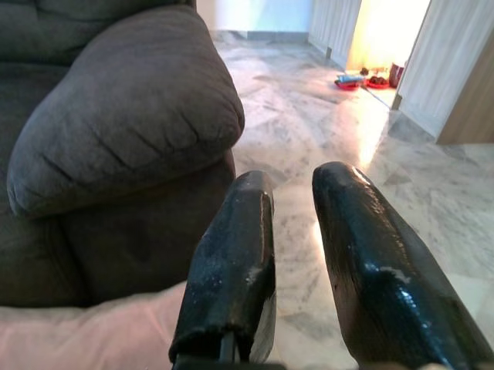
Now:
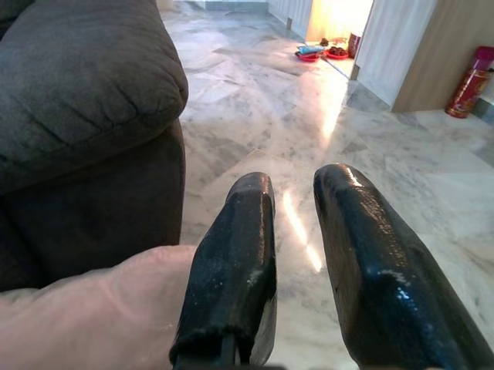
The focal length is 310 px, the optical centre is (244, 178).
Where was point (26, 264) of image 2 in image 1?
[73, 280]
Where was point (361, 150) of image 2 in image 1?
[404, 183]
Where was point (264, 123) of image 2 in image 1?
[302, 150]
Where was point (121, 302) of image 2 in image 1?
[163, 330]
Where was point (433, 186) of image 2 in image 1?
[486, 226]
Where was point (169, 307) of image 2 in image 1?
hidden
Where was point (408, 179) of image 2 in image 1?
[457, 216]
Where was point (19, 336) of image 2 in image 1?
[64, 356]
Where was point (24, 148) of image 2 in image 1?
[89, 170]
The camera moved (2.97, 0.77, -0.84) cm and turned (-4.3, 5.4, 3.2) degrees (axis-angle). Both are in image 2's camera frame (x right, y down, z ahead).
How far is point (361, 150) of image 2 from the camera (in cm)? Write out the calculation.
In image 1: (404, 183)
Lens distortion: small
With the camera's turn undone = (404, 183) rotated by (4.3, -5.4, -3.2) degrees = (368, 152)
Shift in x = 368 − 361 = 7 px, too small to triangulate
Estimated depth ≈ 123.6 cm
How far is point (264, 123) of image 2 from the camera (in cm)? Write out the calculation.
In image 1: (302, 150)
Lens distortion: small
With the camera's turn undone = (302, 150) rotated by (4.3, -5.4, -3.2) degrees = (270, 124)
Shift in x = 270 − 264 = 6 px, too small to triangulate
Estimated depth ≈ 133.9 cm
